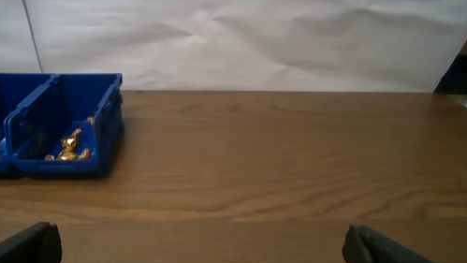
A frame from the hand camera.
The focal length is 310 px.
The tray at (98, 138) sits 0.268 metres from the gripper's fingertips.
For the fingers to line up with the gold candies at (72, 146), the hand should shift 0.181 metres left.
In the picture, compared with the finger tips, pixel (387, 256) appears lower.
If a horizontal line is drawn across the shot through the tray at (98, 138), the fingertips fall below it.
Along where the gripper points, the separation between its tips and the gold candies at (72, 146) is 0.225 metres.
